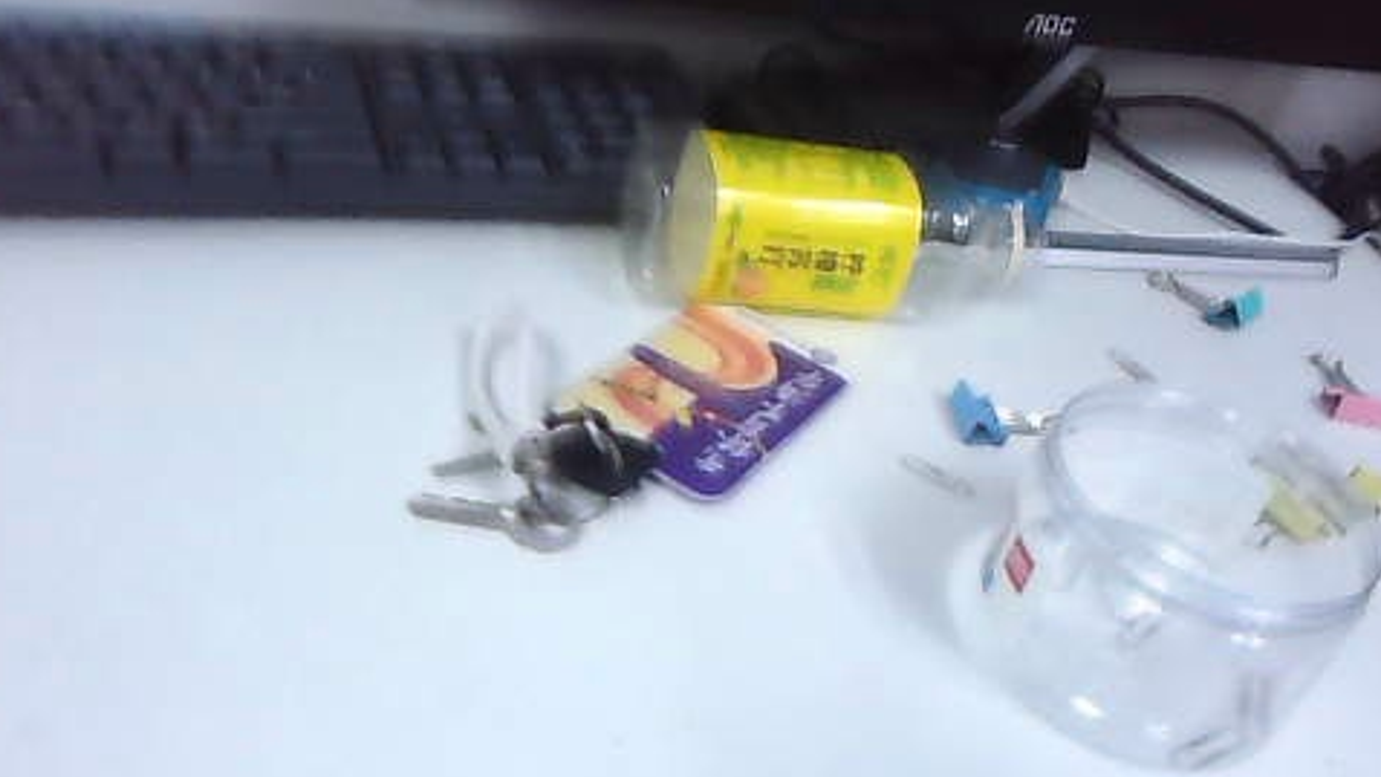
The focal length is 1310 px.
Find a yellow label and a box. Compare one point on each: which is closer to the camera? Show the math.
Yellow label: pixel (816, 220), depth ~ 48.8 cm
Box: pixel (1180, 587), depth ~ 34.7 cm
Depths: 34.7 < 48.8
Answer: box
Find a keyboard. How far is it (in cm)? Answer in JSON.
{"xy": [180, 122], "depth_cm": 49.2}
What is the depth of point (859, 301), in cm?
51.7
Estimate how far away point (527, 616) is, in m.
0.372
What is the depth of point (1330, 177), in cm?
76.0
